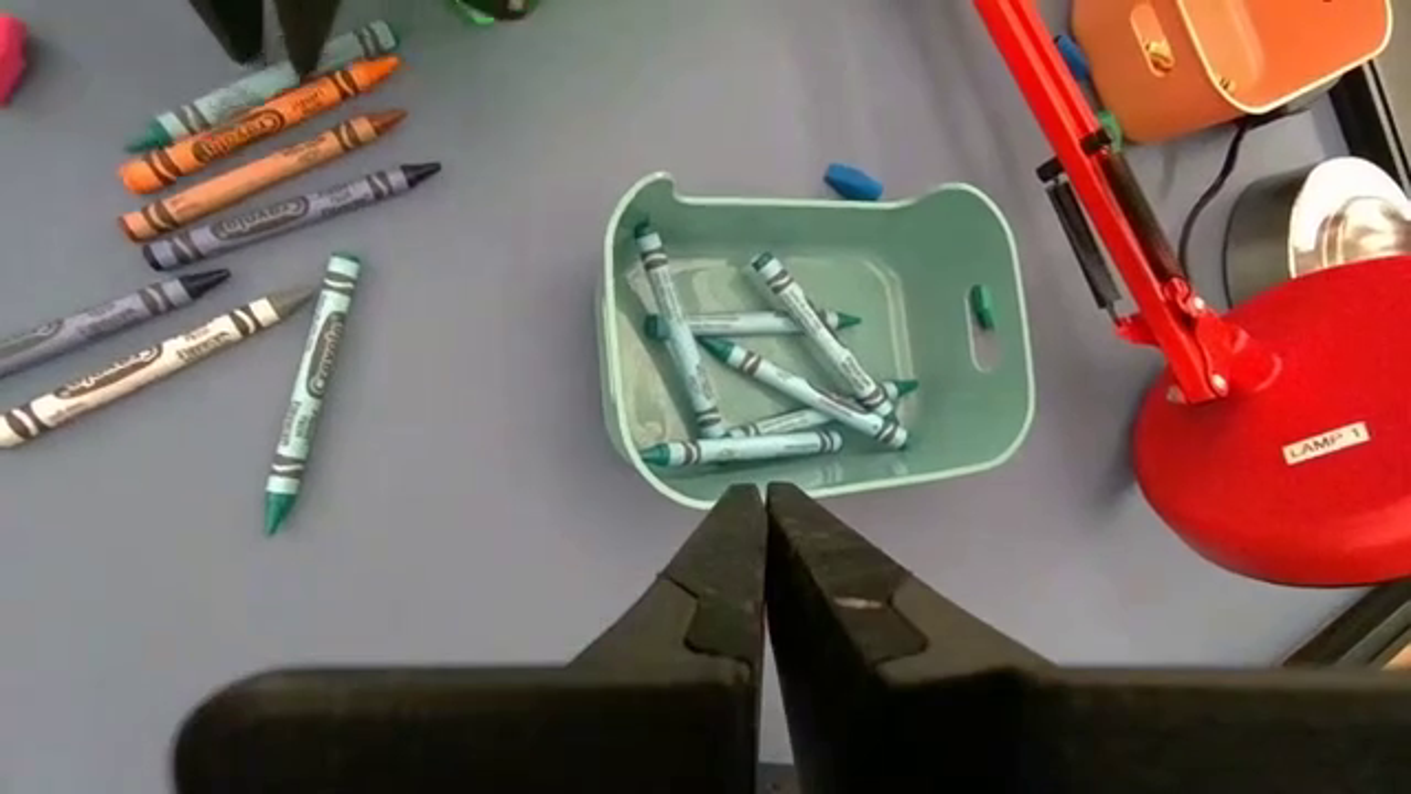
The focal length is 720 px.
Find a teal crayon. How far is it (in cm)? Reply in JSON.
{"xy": [345, 267], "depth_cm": 23.3}
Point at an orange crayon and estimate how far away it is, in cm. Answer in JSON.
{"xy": [164, 217], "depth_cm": 21.7}
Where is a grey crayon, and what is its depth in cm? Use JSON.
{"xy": [199, 243], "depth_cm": 22.0}
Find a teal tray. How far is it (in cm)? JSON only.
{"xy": [889, 261], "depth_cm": 30.4}
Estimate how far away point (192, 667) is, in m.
0.213
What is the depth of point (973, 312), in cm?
27.9
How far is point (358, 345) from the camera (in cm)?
23.7
